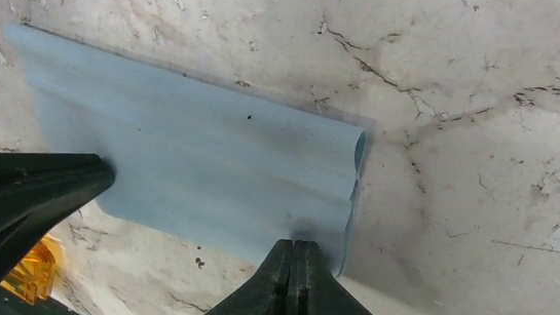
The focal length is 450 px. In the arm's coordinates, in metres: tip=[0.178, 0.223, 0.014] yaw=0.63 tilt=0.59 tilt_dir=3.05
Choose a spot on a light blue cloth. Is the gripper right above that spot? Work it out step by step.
Light blue cloth: pixel (235, 166)
Spot straight below the gripper: (302, 242)
Gap right in the image ≈ -0.023 m
Gap up in the image ≈ 0.026 m
Image right, in the arm's axes = (cos(yaw), sin(yaw)) = (cos(0.63), sin(0.63)) = (0.808, 0.589)
Image up, in the arm's axes = (-sin(yaw), cos(yaw)) = (-0.589, 0.808)
Move = gap right * image right + gap up * image up = -0.023 * (0.808, 0.589) + 0.026 * (-0.589, 0.808) = (-0.034, 0.007) m
New position = tip + move = (0.178, 0.223) + (-0.034, 0.007) = (0.144, 0.230) m
Length of the move = sqrt((-0.034)^2 + 0.007^2) = 0.035 m
Lined up (within 0.02 m)? 0.035 >= 0.02, so no
